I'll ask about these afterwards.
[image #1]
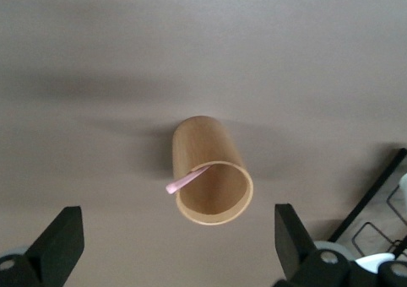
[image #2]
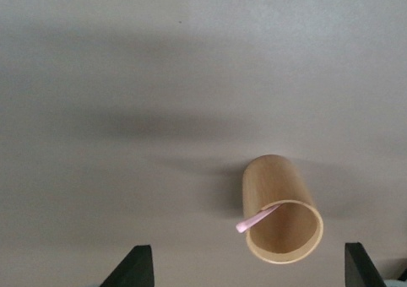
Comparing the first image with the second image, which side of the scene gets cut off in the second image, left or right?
right
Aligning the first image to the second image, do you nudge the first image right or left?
right
